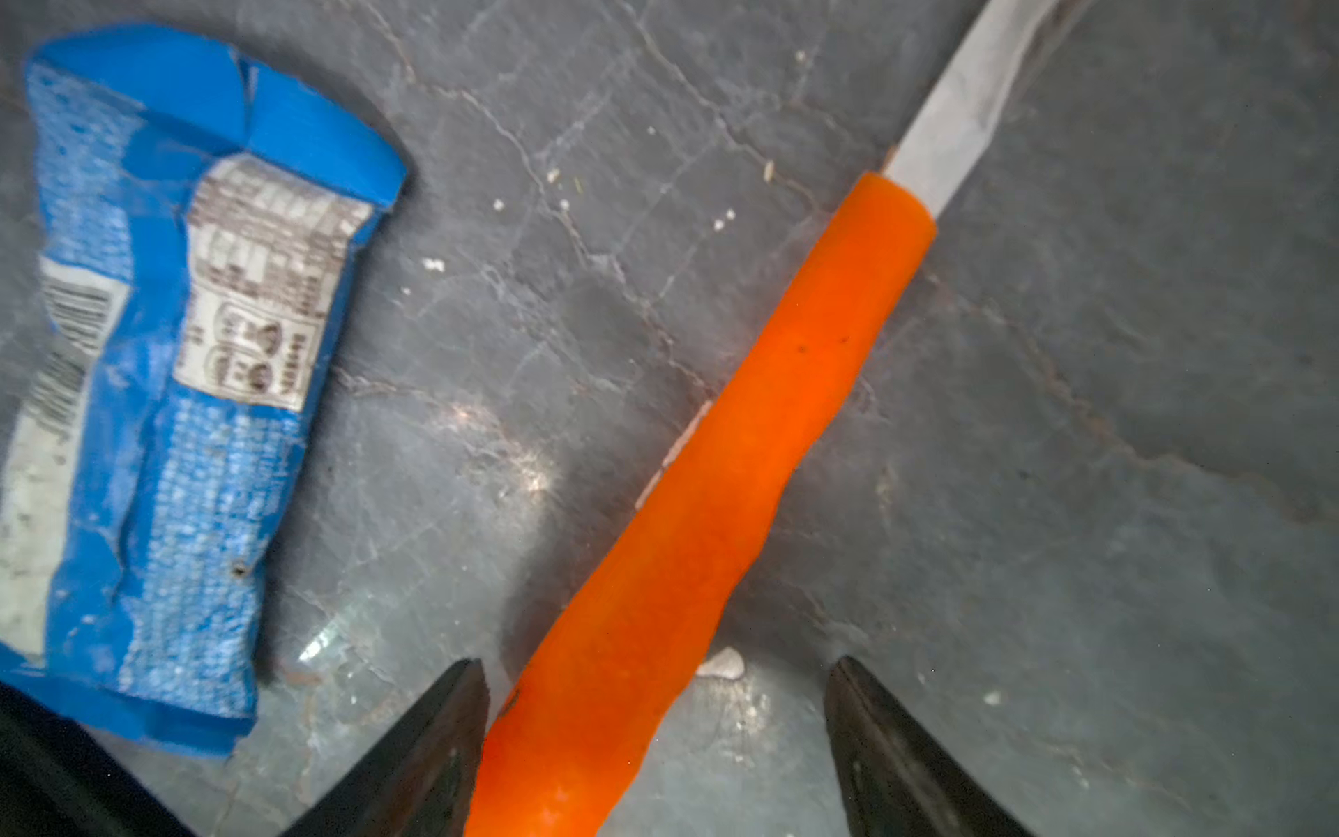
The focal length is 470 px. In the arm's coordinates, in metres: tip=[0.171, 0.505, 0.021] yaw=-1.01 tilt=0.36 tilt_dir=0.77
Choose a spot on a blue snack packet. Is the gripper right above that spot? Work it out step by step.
Blue snack packet: pixel (182, 376)
Spot straight below the gripper: (660, 685)
Offset right in the picture ≈ -0.084 m
Offset up in the picture ≈ 0.058 m
Picture right, in the arm's axes = (cos(yaw), sin(yaw)) = (cos(-1.01), sin(-1.01)) = (0.532, -0.847)
Picture up, in the arm's axes = (-sin(yaw), cos(yaw)) = (0.847, 0.532)
Move = offset right * picture right + offset up * picture up = -0.084 * (0.532, -0.847) + 0.058 * (0.847, 0.532) = (0.004, 0.102) m
New position = tip + move = (0.171, 0.505) + (0.004, 0.102) = (0.175, 0.607) m
Distance to move = sqrt(0.004^2 + 0.102^2) = 0.102 m
Lined up (within 0.02 m)? 0.102 >= 0.02, so no
